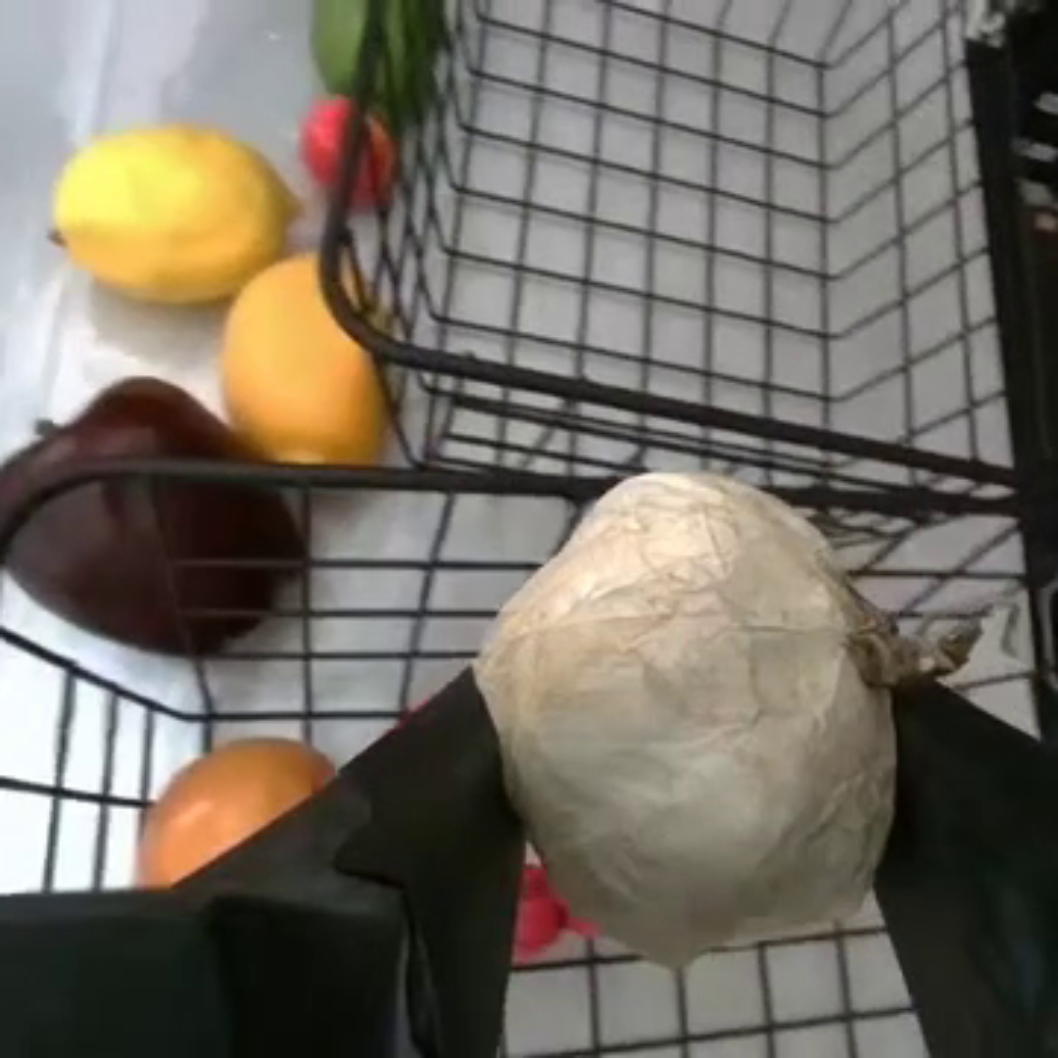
The estimated width of the white garlic @ x=689, y=706 is 4 cm.
The picture puts the white garlic @ x=689, y=706 at a depth of 9 cm.
